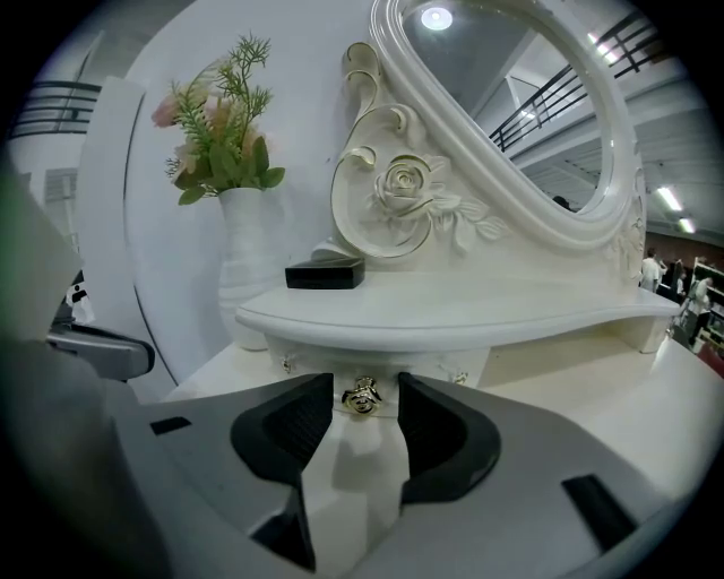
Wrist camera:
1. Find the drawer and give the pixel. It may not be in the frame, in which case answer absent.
(436, 364)
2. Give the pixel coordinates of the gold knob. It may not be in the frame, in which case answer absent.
(362, 395)
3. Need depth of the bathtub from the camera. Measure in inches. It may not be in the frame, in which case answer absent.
absent
